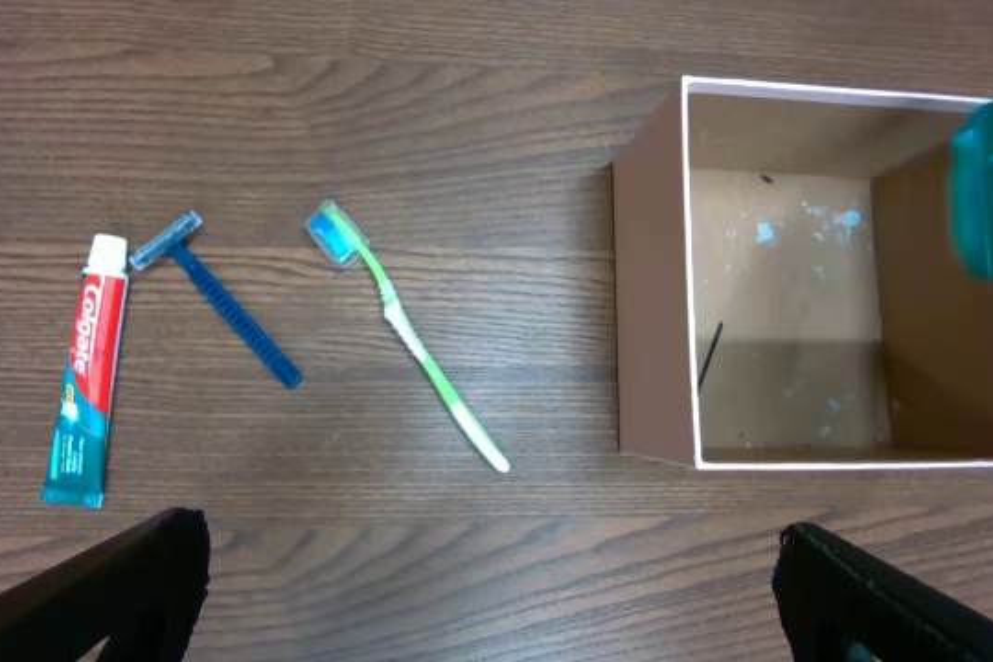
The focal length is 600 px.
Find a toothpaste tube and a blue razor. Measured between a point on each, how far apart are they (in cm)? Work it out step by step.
Toothpaste tube: at (72, 488), depth ≈ 31.2 cm
Blue razor: at (166, 245), depth ≈ 32.9 cm
Gap in the image plane ≈ 13.7 cm
Depth gap = 32.9 - 31.2 = 1.7 cm
Total distance = sqrt(gap in the image plane^2 + depth gap^2) = sqrt(13.7^2 + 1.7^2) = 13.8 cm
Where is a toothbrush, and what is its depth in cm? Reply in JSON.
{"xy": [333, 230], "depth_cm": 34.5}
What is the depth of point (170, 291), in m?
0.340
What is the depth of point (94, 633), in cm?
6.9
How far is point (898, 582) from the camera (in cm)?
7.1
